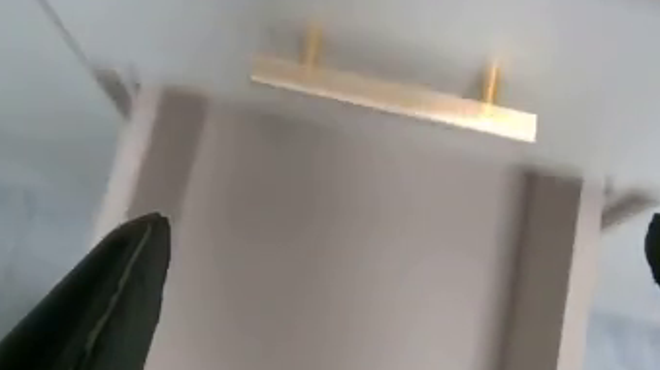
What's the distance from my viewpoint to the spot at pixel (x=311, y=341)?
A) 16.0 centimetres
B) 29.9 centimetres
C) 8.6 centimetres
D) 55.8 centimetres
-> D) 55.8 centimetres
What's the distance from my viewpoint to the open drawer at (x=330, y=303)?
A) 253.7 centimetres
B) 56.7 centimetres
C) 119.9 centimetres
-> B) 56.7 centimetres
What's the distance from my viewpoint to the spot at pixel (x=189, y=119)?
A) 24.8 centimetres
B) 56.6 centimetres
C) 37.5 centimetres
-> B) 56.6 centimetres
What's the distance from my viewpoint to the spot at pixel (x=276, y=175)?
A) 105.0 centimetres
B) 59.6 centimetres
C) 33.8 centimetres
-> B) 59.6 centimetres
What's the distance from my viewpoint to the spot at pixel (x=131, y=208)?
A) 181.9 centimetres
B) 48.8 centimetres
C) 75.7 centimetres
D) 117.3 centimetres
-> B) 48.8 centimetres
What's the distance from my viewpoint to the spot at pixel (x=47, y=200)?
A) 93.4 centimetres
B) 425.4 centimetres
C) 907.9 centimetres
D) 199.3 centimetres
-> A) 93.4 centimetres
